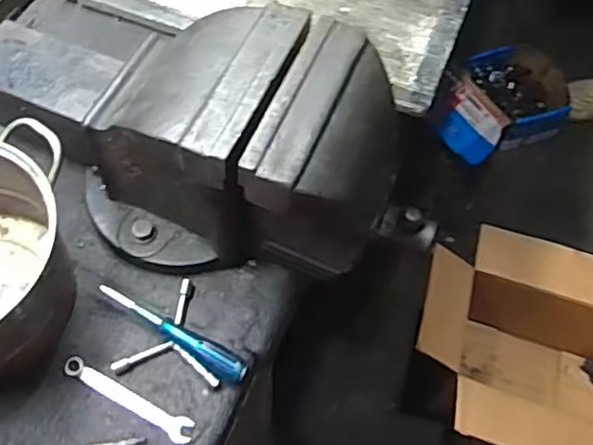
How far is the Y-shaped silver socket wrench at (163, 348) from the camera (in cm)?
70.4
